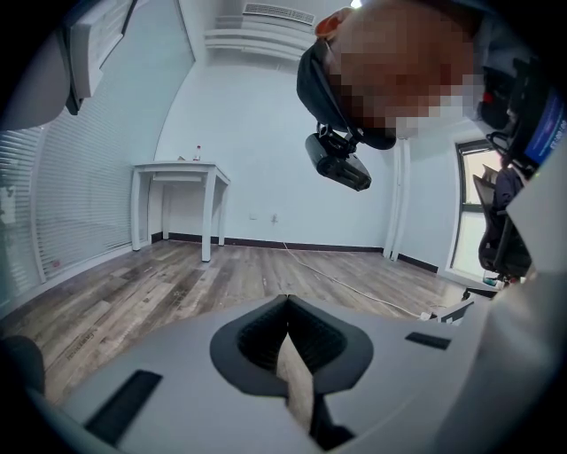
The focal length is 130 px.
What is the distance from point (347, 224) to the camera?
1849 millimetres

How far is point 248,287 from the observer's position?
717mm

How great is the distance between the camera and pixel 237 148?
1.395 m

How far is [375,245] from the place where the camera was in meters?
2.021

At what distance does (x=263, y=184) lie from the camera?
1.532 metres

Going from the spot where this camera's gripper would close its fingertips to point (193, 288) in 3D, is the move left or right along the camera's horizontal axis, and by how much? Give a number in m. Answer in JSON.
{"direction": "left", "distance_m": 0.500}

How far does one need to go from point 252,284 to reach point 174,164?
1046 mm

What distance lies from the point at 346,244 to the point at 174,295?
6.577 feet

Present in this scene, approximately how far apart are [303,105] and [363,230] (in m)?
2.041

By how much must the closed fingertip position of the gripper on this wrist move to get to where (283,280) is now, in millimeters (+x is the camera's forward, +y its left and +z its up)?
(753, 19, -310)

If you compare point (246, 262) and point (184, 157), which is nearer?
point (246, 262)

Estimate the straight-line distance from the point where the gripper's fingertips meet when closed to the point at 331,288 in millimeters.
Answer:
852

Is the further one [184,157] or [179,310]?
[184,157]

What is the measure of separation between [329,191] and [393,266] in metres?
1.278

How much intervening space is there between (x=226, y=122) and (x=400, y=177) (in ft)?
8.224

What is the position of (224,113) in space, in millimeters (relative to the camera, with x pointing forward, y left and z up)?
(1276, 752, 1393)

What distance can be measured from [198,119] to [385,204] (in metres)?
3.050

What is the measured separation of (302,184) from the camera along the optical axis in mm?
1635

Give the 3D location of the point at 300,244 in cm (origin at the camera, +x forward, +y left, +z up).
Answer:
(172.9, -19.9, -23.1)

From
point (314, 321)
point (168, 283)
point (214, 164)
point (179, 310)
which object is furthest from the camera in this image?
point (214, 164)

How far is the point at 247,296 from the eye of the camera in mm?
633

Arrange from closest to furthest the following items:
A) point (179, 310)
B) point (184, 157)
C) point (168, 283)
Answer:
point (179, 310), point (168, 283), point (184, 157)

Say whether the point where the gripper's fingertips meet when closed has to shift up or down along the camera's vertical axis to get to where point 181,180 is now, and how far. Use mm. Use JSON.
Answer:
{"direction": "up", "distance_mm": 429}

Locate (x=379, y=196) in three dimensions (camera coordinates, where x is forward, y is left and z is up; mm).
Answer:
(1936, -1565, 505)

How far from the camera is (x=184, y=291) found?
1.814 ft

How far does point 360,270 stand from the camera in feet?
3.932
